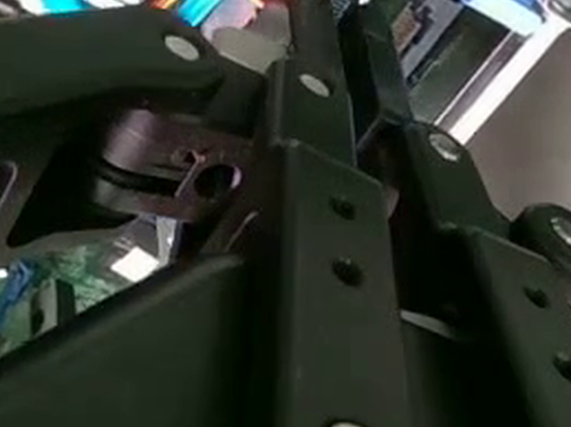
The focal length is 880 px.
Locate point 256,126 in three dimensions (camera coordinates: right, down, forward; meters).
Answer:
(-0.004, -0.012, 0.120)

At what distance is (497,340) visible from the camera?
0.090 metres

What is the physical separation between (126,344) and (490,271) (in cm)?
4.2

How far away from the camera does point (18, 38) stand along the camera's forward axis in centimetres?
9.6

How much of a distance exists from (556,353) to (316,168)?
0.103 feet

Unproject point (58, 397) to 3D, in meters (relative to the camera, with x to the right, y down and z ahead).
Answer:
(-0.017, 0.014, 0.069)

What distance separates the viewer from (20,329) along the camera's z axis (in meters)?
0.367

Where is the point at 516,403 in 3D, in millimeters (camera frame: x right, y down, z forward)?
(21, 17, 84)

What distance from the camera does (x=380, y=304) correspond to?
8.4cm

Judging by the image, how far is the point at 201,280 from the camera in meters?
0.087

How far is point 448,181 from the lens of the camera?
12.1cm

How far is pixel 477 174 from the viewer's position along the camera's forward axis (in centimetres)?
12.7

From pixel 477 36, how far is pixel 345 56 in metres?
0.047

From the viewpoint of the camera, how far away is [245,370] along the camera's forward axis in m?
0.079

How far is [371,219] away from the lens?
3.78 inches
